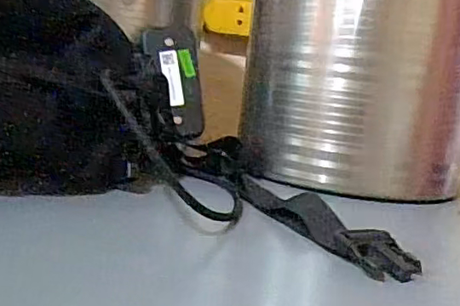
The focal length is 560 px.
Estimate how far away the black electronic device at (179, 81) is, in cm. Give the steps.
Opposite edges: (151, 28), (198, 137)
True size ≈ 10.8 cm
Size in the image = √((198 − 151)² + (137 − 28)²) = 119 px
Depth = focal length × true size ÷ size in the image = 560 × 10.8 ÷ 119 = 50.8 cm
